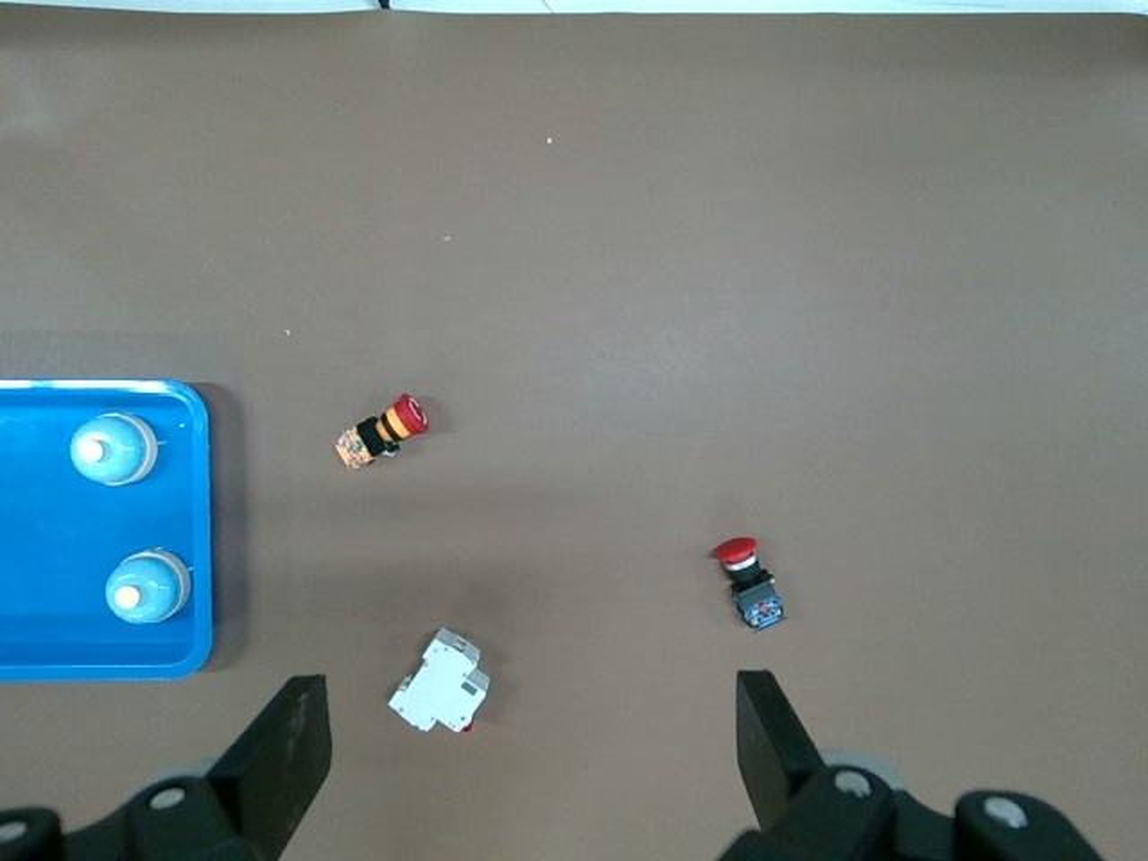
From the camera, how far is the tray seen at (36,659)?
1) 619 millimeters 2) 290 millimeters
1) 619 millimeters
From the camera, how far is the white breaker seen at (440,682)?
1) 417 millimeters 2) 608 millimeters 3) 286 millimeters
2) 608 millimeters
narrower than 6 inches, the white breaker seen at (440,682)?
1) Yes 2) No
1) Yes
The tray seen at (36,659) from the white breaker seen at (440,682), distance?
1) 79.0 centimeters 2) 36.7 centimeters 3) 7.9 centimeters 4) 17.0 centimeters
2) 36.7 centimeters
